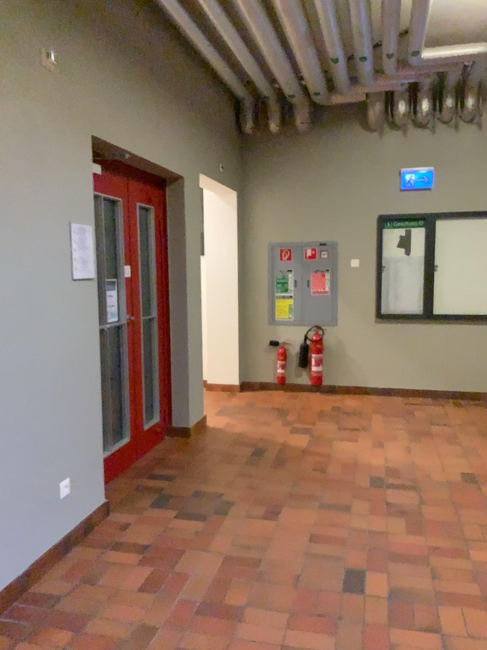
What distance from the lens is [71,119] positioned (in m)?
2.81

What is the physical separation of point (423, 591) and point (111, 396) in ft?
7.70

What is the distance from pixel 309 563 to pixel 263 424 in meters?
2.33

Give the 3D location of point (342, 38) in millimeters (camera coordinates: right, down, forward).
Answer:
(775, -2167, 4207)

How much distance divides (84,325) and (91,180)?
883 millimetres

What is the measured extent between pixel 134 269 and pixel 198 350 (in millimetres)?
982

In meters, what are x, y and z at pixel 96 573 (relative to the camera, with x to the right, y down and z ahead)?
(-0.69, 1.21, 2.56)

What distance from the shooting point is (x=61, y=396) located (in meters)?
2.76

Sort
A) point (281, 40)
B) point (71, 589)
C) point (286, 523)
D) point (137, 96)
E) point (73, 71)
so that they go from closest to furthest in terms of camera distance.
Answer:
point (71, 589), point (73, 71), point (286, 523), point (137, 96), point (281, 40)

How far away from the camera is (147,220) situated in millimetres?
4312

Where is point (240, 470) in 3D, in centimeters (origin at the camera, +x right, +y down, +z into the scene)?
(-1, 108, 387)

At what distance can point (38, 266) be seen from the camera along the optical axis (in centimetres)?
255

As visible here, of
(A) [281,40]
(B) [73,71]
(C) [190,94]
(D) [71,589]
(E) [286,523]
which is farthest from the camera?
(C) [190,94]

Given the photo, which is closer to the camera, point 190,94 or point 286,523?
point 286,523

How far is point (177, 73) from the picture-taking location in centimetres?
430

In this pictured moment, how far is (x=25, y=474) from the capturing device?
8.12ft

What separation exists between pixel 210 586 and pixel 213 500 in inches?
35.5

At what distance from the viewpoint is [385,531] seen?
2947mm

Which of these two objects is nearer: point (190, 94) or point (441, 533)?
point (441, 533)

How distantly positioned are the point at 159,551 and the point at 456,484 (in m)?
1.97

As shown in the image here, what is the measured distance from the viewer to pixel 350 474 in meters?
3.74

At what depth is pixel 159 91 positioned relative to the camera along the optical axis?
395 centimetres

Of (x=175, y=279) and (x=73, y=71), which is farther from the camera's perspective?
(x=175, y=279)
